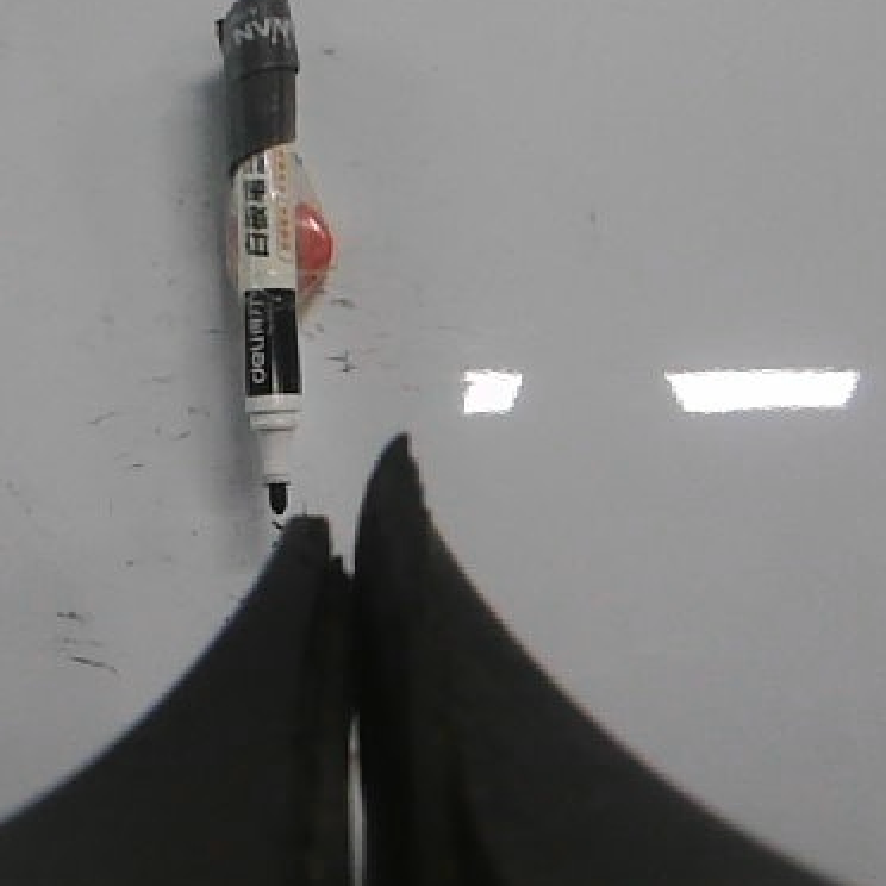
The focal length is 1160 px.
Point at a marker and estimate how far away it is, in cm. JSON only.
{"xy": [263, 267], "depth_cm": 30.7}
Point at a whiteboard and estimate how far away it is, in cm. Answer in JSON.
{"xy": [791, 98], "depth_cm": 33.9}
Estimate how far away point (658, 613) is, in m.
0.319
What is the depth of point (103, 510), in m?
0.326
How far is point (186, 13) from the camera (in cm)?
34.5
